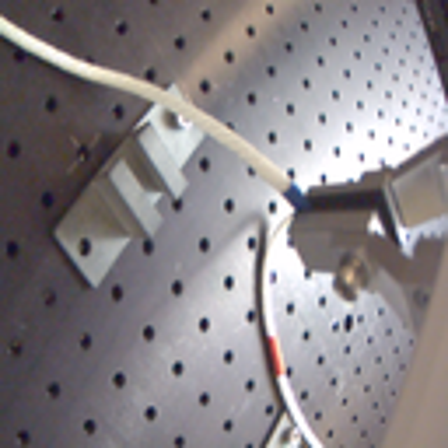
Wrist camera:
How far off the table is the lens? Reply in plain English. The camera is at 7.0 in.
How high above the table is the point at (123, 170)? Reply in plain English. Its height is 1.1 in.
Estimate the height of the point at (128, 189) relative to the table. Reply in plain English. It's 1.1 in up.
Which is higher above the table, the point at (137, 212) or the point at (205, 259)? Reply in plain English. It's the point at (137, 212).
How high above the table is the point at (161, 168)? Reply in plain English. Its height is 1.1 in.
